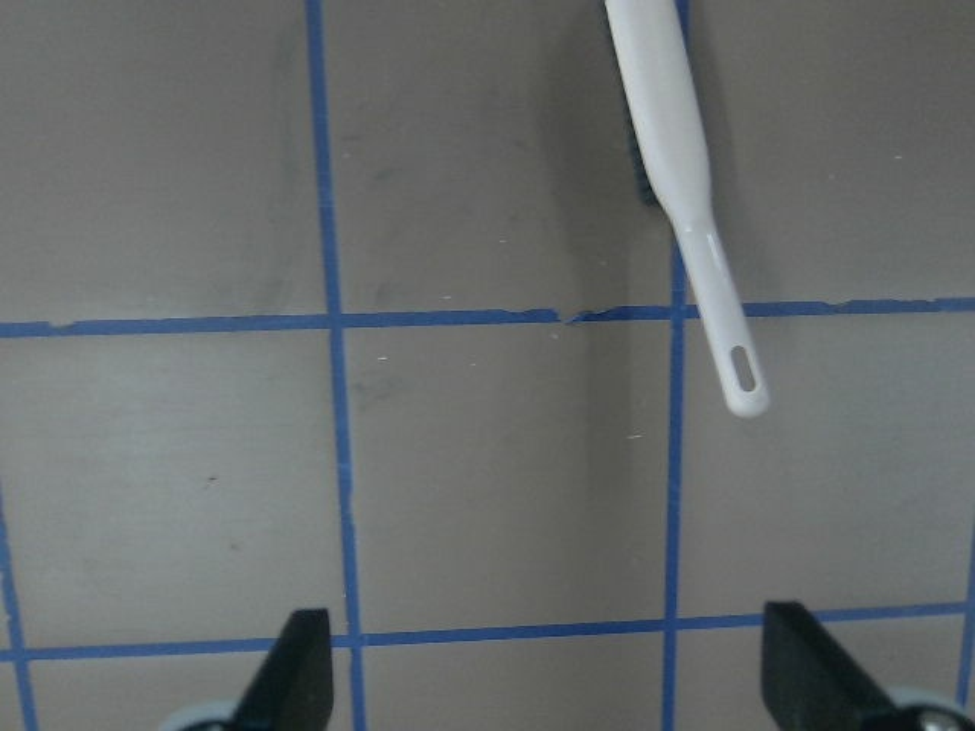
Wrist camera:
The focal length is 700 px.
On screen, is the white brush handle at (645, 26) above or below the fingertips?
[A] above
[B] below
[A]
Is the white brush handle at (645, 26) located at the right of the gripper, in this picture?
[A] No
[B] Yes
[B]
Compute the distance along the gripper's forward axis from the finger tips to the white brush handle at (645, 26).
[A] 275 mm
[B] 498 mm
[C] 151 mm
[A]
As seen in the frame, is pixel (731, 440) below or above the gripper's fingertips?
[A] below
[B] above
[B]
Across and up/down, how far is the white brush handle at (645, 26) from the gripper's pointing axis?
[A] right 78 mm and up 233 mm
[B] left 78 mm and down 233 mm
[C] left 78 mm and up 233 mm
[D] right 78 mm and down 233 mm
[A]
